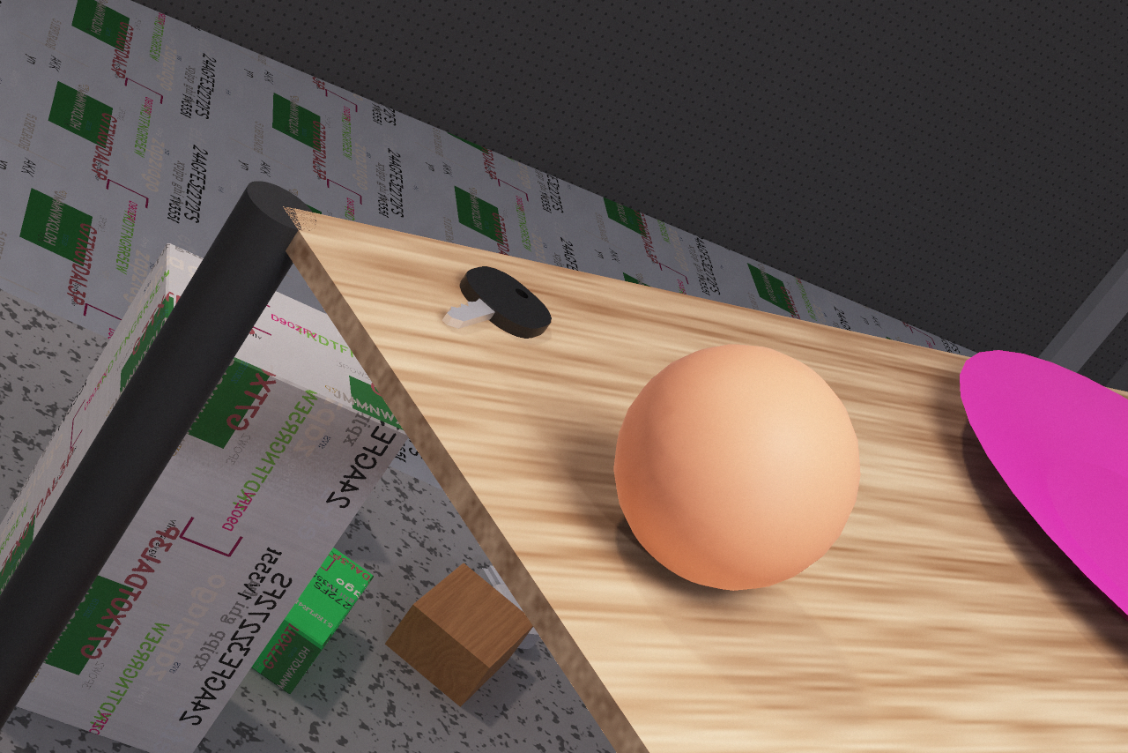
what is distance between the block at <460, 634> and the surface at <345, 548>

about 0.085 m

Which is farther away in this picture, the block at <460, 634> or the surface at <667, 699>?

the block at <460, 634>

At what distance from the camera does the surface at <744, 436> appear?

about 0.461 m

